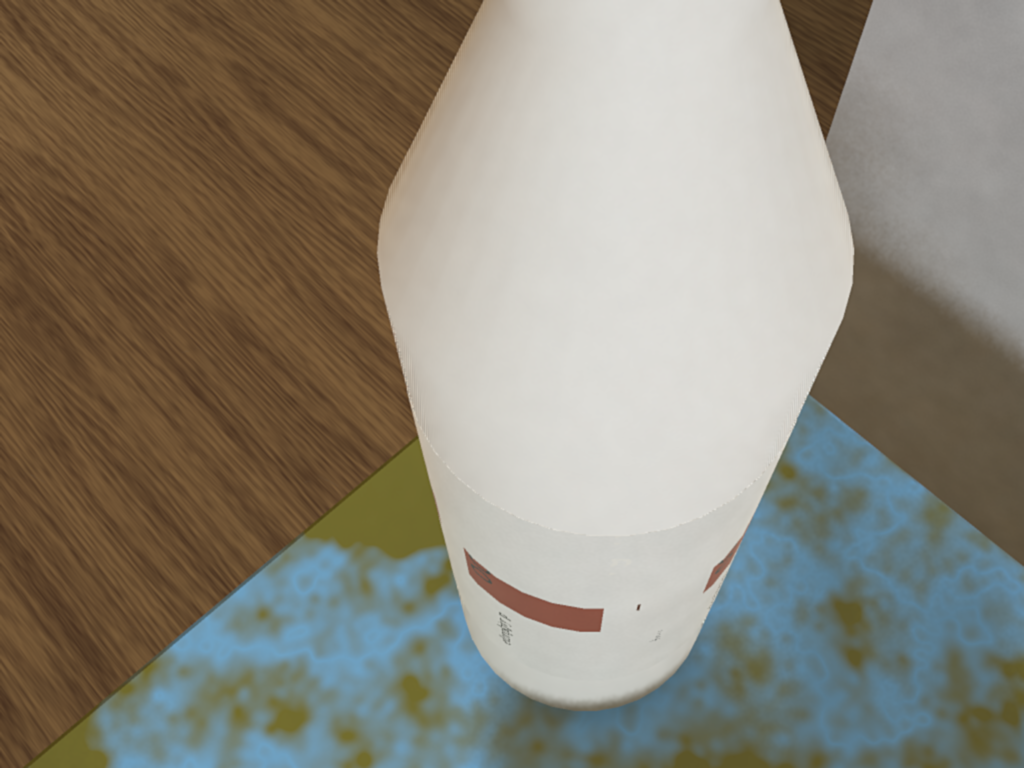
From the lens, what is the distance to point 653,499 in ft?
0.57

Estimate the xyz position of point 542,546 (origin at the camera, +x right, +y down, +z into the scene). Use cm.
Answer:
(0.6, 3.0, 19.7)

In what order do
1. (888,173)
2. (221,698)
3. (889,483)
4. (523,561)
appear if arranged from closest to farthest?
(523,561)
(221,698)
(889,483)
(888,173)

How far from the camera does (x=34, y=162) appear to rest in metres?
1.47

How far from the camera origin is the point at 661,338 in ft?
0.47

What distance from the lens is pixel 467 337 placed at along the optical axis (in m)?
0.15

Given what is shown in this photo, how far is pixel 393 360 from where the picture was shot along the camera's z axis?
1302mm

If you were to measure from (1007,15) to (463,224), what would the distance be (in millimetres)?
330

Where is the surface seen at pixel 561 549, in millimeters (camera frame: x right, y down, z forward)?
(9, 30, 195)

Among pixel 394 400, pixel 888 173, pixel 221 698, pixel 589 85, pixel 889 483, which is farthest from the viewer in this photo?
pixel 394 400

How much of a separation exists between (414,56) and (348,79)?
101mm

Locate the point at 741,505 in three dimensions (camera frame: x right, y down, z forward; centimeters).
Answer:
(4.2, 2.2, 19.8)

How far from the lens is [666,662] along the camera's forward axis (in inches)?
11.48

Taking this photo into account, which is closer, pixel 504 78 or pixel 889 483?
pixel 504 78

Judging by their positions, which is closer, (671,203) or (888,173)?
(671,203)

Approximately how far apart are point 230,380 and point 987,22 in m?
1.04

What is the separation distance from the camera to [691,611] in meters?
0.25

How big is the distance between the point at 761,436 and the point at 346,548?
0.671ft

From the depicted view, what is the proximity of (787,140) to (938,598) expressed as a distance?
239 millimetres

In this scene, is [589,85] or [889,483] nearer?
[589,85]

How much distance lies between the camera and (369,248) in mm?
1381

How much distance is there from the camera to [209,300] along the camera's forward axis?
135.1 centimetres

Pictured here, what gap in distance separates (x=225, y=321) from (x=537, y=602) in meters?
1.17
